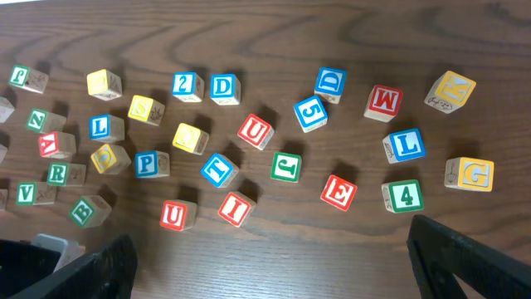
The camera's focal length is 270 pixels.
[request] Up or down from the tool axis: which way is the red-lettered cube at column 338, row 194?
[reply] In the end effector's frame, pointing straight at the red-lettered cube at column 338, row 194 requires the gripper to move down.
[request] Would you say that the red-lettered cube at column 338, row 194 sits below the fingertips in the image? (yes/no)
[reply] No.
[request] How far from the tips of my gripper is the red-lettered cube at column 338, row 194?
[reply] Measured from the fingertips, the red-lettered cube at column 338, row 194 is 20.7 centimetres away.
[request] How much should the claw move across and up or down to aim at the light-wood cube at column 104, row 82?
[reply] In its own frame, the gripper should go toward the light-wood cube at column 104, row 82 by 21.7 centimetres left and 0.2 centimetres up.
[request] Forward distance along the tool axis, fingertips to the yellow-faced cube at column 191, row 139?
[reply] Looking down the gripper's axis, the fingertips are behind the yellow-faced cube at column 191, row 139 by 22.8 centimetres.
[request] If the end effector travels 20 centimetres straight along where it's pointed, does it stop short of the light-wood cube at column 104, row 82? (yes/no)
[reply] yes
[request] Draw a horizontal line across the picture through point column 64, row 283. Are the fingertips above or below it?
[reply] The fingertips appear above point column 64, row 283 in the picture.
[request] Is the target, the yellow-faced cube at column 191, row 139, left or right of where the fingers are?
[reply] In the photo, the yellow-faced cube at column 191, row 139 is found to the left of the gripper.
